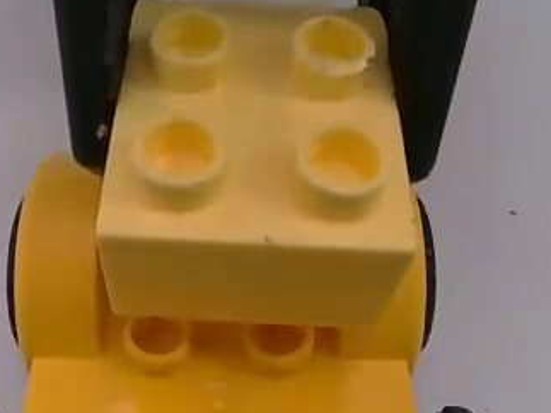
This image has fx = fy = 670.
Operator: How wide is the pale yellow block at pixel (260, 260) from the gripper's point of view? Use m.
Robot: approx. 0.032 metres
